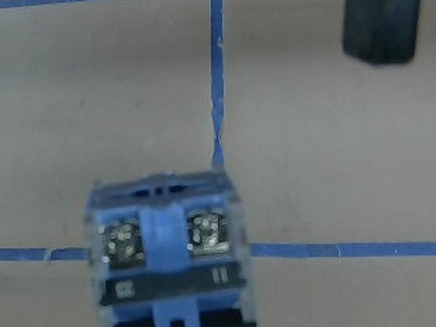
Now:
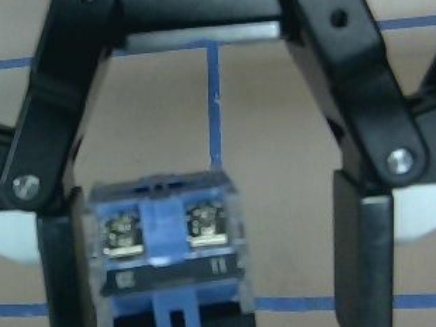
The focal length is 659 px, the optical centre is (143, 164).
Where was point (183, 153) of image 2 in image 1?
[184, 98]
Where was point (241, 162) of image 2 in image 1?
[244, 107]
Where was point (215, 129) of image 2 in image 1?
[218, 74]
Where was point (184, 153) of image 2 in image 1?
[185, 98]
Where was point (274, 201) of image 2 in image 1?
[278, 147]
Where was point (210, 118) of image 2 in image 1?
[213, 62]
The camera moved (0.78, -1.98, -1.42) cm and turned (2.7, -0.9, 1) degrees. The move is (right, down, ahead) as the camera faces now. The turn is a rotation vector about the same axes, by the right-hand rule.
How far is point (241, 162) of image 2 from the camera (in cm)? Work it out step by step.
In image 1: (244, 107)
Lens distortion: small
Corrected for the turn = (244, 107) rotated by (-2.7, 0.9, -1) degrees = (254, 136)
Disparity in y = 136 - 162 = -26 px
Pixels from centre = 136 - 164 = -28 px
Depth = (focal length * move down - pixels from centre * move ahead) / disparity = (659 * (-1.98) - (-28) * (-1.42)) / (-26) = (-1304.82 - 39.76) / (-26) = -1344.58 / (-26) = 51.7 cm
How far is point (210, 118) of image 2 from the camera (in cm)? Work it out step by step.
In image 1: (213, 62)
Lens distortion: small
Corrected for the turn = (213, 62) rotated by (-2.7, 0.9, -1) degrees = (222, 92)
Disparity in y = 92 - 118 = -26 px
Pixels from centre = 92 - 164 = -72 px
Depth = (focal length * move down - pixels from centre * move ahead) / disparity = (659 * (-1.98) - (-72) * (-1.42)) / (-26) = (-1304.82 - 102.24) / (-26) = -1407.06 / (-26) = 54.1 cm
